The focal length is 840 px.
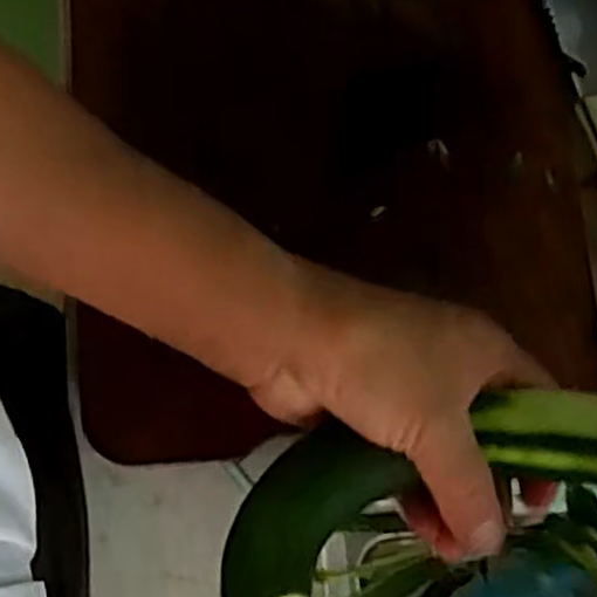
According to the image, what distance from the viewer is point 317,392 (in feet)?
0.92

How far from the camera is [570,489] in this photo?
0.48 meters

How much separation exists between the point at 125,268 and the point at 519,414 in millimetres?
144

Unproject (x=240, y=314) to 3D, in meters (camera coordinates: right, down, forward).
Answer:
(-0.020, 0.005, 0.273)

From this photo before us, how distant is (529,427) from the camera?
292mm

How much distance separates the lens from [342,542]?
47.0cm

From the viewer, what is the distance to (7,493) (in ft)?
0.78

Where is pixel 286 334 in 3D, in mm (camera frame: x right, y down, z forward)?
(-5, 11, 271)

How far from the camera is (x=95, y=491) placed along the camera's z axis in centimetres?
46.4

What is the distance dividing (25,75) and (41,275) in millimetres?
73

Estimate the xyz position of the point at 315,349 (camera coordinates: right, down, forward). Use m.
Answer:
(0.005, 0.016, 0.271)

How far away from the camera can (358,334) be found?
268mm

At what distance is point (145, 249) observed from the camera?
0.28 metres

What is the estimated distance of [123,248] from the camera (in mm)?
280

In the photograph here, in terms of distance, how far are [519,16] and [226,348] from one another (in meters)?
0.32
